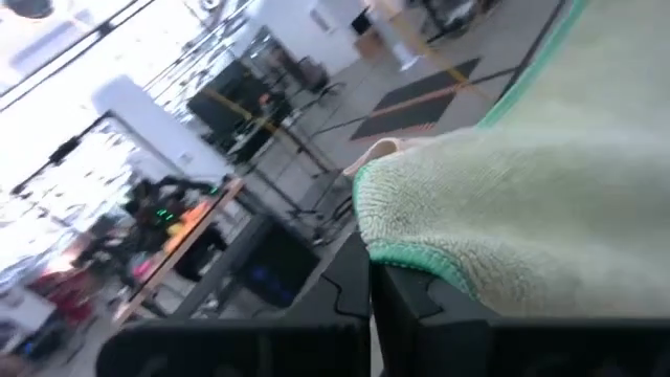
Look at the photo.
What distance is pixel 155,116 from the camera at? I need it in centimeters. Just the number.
374.8
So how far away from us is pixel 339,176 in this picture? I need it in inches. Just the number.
130.5
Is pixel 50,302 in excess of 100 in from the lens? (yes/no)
Yes
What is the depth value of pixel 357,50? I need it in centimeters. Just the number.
568.3
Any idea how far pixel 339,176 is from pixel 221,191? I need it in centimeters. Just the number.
116.2
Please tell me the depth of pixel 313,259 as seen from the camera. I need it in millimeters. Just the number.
2596
